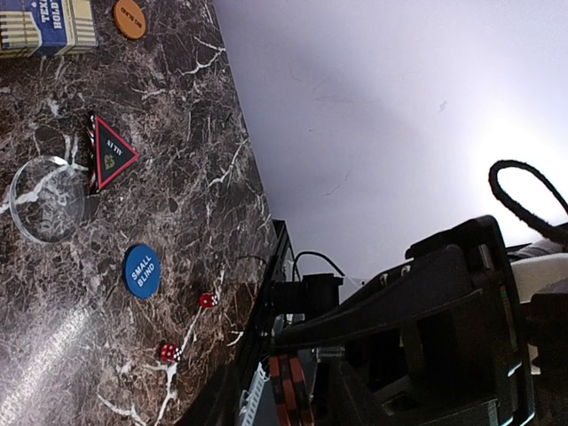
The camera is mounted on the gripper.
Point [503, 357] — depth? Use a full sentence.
Point [503, 357] is at a depth of 8.8 cm.
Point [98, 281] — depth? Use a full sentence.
Point [98, 281] is at a depth of 20.9 cm.
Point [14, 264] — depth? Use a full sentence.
Point [14, 264] is at a depth of 13.9 cm.
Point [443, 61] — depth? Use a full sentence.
Point [443, 61] is at a depth of 48.5 cm.
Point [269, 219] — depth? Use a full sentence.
Point [269, 219] is at a depth of 63.2 cm.
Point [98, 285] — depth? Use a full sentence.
Point [98, 285] is at a depth of 20.7 cm.
